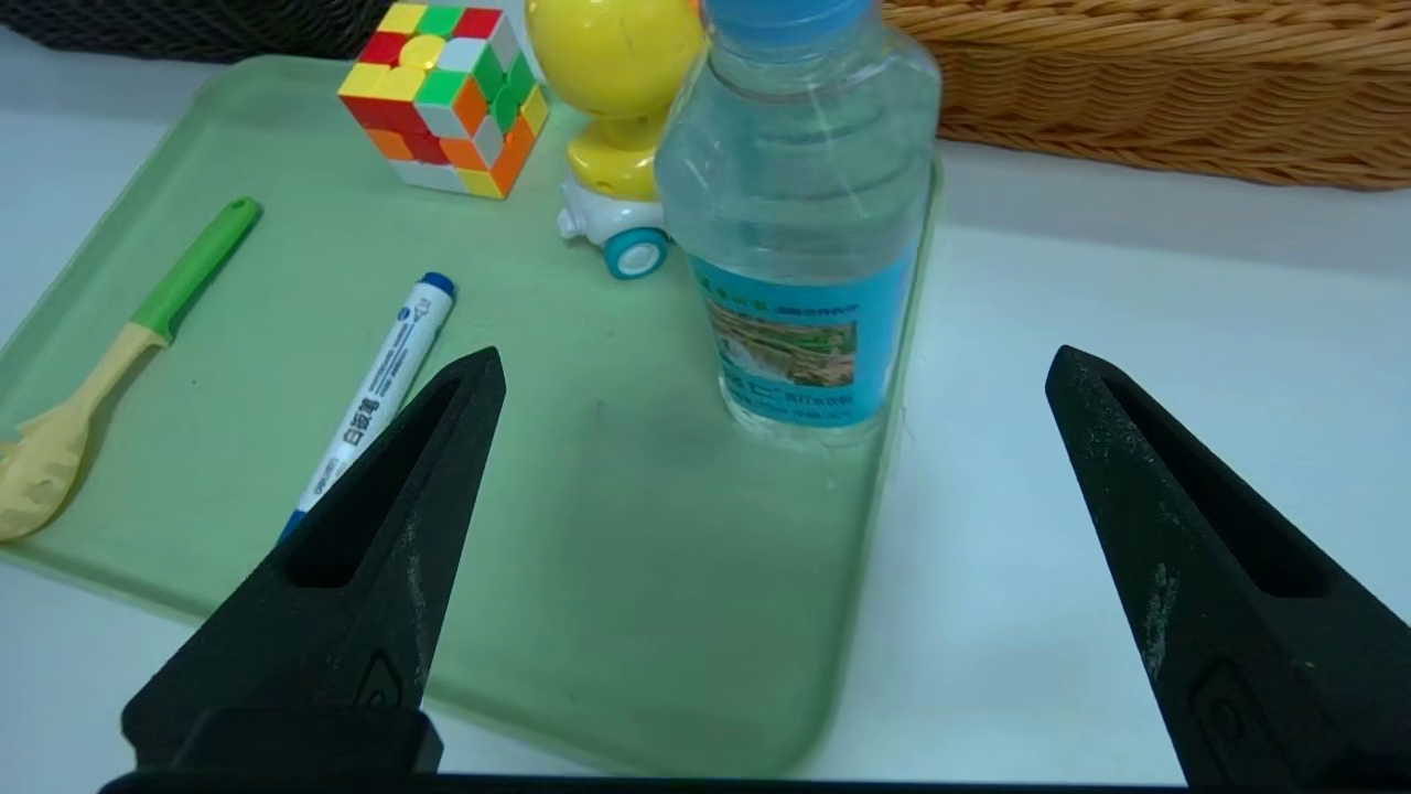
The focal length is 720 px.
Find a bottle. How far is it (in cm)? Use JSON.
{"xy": [796, 156], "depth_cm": 13.7}
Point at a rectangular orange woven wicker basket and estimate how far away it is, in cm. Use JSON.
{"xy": [1251, 89], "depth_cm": 23.0}
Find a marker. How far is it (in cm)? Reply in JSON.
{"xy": [423, 312], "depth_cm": 28.3}
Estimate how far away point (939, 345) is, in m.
0.269
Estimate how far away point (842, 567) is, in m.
0.235
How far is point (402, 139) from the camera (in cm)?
30.0
